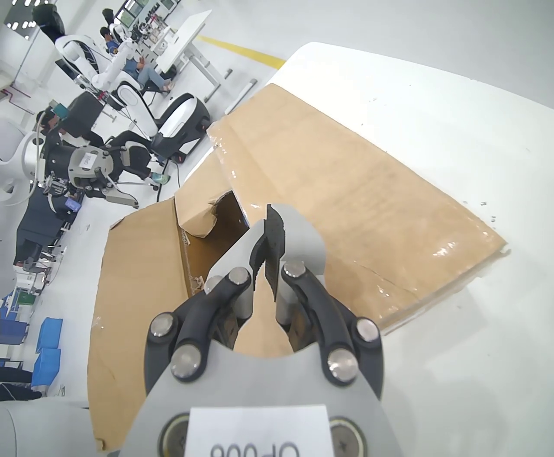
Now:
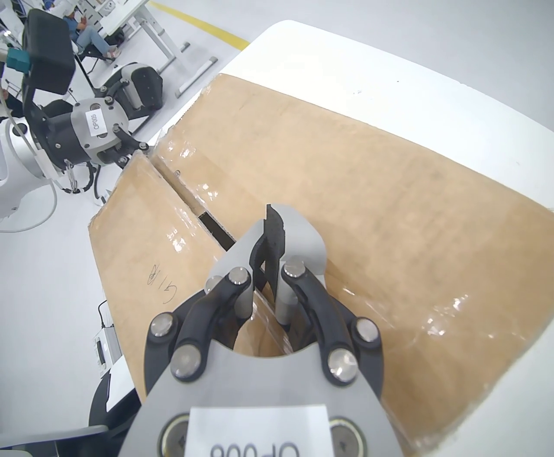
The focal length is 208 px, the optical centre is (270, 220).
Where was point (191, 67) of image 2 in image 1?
[234, 91]
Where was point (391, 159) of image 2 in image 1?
[364, 156]
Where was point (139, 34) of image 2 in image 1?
[188, 67]
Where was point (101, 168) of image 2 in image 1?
[162, 186]
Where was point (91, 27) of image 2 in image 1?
[148, 66]
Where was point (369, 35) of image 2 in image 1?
[403, 35]
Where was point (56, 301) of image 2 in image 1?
hidden
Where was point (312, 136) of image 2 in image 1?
[311, 145]
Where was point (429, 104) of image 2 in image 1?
[442, 103]
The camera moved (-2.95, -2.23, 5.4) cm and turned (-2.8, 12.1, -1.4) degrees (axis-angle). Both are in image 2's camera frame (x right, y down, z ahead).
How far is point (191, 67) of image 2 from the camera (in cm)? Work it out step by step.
Same point in image 1: (234, 91)
Lens distortion: too large to triangulate
Estimated depth ≈ 192.4 cm
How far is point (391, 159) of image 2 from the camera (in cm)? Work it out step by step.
Same point in image 1: (364, 156)
Lens distortion: small
Corrected for the turn = (364, 156) rotated by (2.8, -12.1, 1.4) degrees = (318, 151)
Disparity in x = 318 - 391 = -73 px
Pixels from centre = 318 - 270 = 48 px
Depth = (focal length × move right - pixels from centre × move ahead) / disparity = (208 × (-2.95) - 48 × 5.4) / (-73) = (-613.6 - 259.2) / (-73) = -872.8 / (-73) = 12.0 cm
